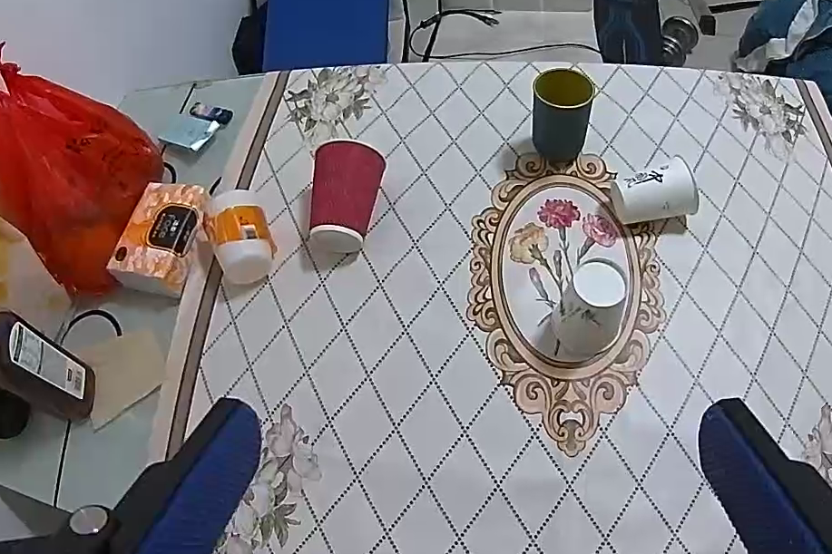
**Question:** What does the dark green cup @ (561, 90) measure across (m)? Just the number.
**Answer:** 0.069

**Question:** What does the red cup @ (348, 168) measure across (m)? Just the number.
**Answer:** 0.076

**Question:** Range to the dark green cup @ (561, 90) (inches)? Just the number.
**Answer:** 26.5

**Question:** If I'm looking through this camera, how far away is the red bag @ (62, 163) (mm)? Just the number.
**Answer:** 563

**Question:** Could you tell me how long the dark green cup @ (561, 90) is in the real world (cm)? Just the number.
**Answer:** 11.9

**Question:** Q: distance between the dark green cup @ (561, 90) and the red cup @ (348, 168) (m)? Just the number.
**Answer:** 0.277

